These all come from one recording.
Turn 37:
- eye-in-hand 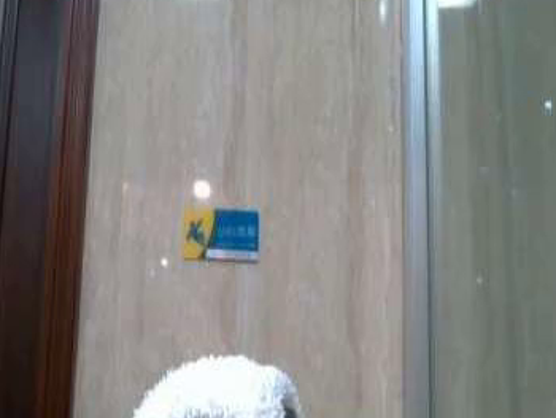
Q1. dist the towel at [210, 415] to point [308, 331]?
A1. approximately 0.663 meters

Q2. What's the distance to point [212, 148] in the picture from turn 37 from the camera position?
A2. approximately 0.861 meters

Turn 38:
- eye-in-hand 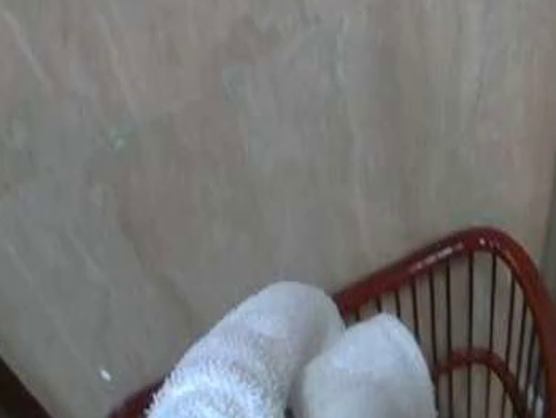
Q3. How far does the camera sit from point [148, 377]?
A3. approximately 0.483 meters

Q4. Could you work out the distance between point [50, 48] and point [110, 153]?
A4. approximately 0.069 meters

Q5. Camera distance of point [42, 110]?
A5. approximately 0.334 meters

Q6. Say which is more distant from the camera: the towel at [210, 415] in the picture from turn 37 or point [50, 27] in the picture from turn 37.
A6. point [50, 27] in the picture from turn 37

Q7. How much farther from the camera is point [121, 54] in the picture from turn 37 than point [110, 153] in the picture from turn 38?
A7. 0.500 meters

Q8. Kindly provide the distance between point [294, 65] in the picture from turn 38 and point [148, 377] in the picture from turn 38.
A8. approximately 0.268 meters

